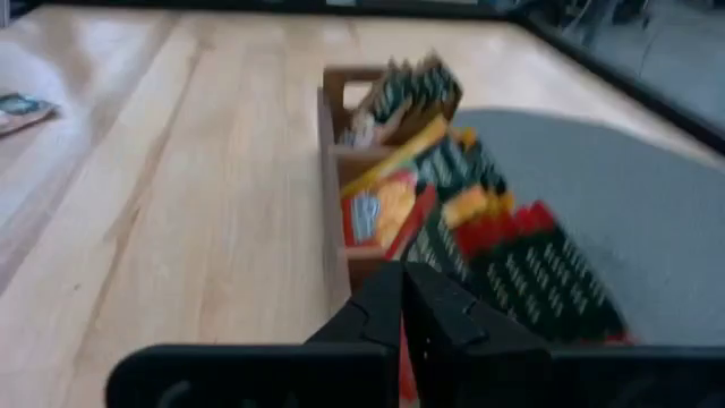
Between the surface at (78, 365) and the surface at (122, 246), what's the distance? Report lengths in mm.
Approx. 69 mm.
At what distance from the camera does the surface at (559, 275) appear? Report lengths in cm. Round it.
Approx. 12 cm.
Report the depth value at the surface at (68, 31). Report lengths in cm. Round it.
Approx. 44 cm.
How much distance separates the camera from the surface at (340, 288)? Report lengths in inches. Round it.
Approx. 6 in.
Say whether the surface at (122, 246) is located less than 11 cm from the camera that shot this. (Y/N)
N.
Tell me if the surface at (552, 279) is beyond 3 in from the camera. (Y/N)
Y.
